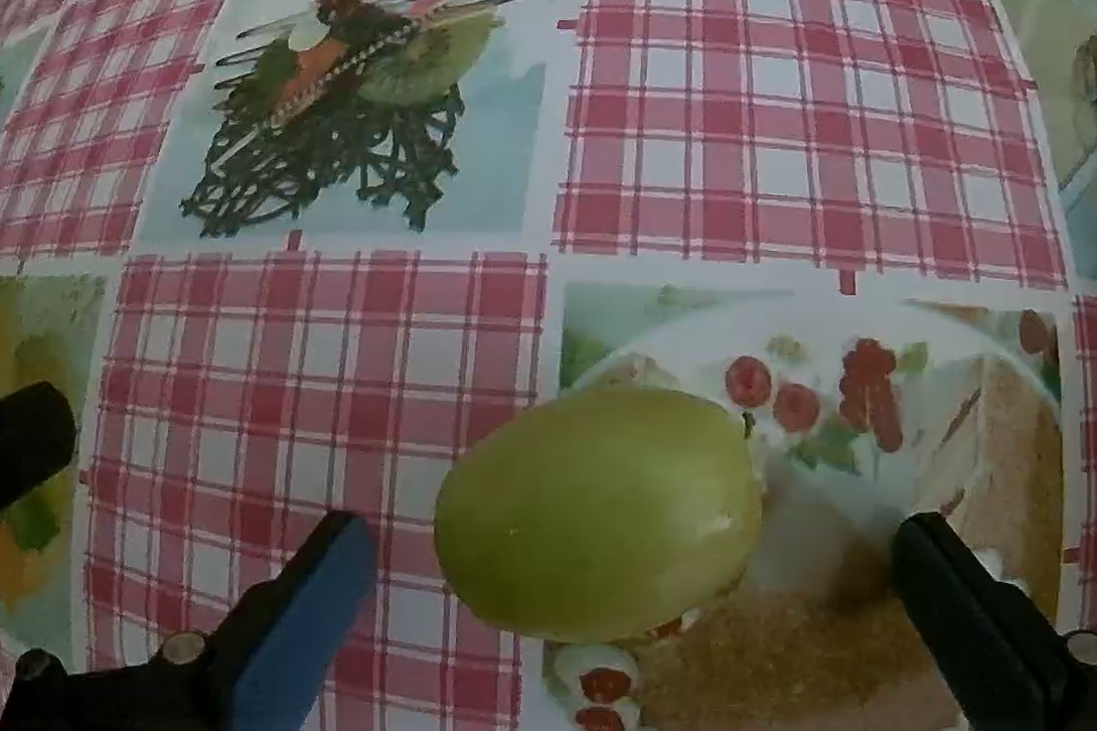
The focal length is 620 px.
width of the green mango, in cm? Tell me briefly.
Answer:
Probably around 4.9 centimetres.
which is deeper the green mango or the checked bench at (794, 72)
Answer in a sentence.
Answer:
I'd go with the checked bench.
